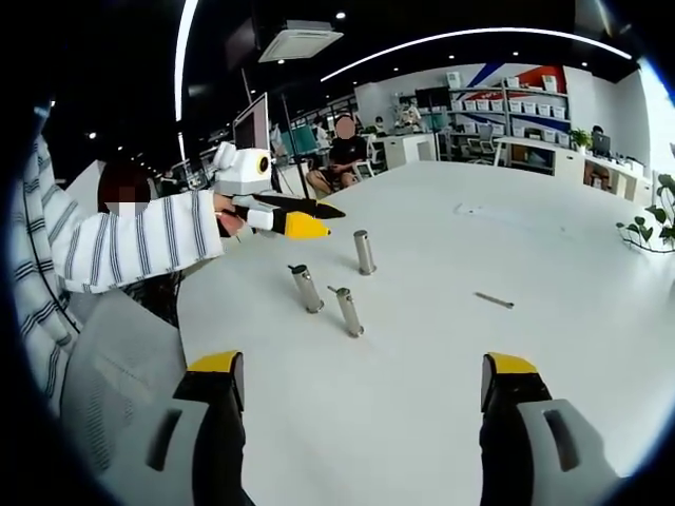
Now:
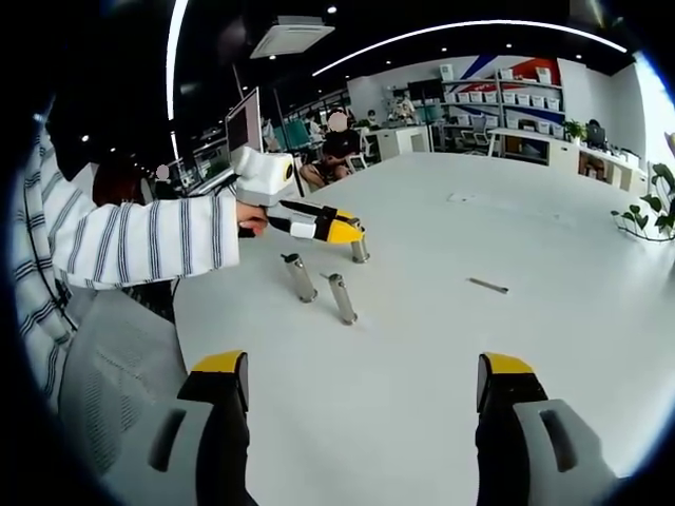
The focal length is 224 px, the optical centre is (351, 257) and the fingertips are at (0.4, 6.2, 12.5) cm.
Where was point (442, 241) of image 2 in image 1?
[448, 254]
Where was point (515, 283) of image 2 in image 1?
[519, 297]
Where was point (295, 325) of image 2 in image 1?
[300, 335]
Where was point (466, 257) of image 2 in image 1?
[472, 271]
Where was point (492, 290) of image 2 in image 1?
[497, 305]
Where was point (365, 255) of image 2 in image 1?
[371, 267]
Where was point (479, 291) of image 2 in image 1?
[485, 306]
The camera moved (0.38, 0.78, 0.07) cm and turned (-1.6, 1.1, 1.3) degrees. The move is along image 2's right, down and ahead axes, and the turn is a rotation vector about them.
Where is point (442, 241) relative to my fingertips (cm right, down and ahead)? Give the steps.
Match in image 1: (448, 254)
Lens distortion: small
Corrected for the turn = (448, 254) rotated by (1.6, -1.1, -1.3) degrees = (443, 246)
Shift in y = 246 − 241 = 5 px, too small to triangulate
Estimated depth ≈ 33.2 cm
Right of the camera ≈ 14.2 cm
Down from the camera ≈ -2.5 cm
From the fingertips = (right, down, depth) − fingertips = (14.2, -2.5, 33.2) − (0.4, 6.2, 12.5) = (13.8, -8.7, 20.7) cm
If I closed now, would that point be between the fingertips? no
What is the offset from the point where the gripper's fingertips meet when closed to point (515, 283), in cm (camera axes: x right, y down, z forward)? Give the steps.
Match in image 1: (519, 297)
Lens distortion: too large to triangulate
Estimated depth ≈ 22.4 cm
Right of the camera ≈ 20.3 cm
Down from the camera ≈ 3.1 cm
From the fingertips = (right, down, depth) − fingertips = (20.3, 3.1, 22.4) − (0.4, 6.2, 12.5) = (19.9, -3.1, 9.9) cm
If I closed now, would that point be between the fingertips? no
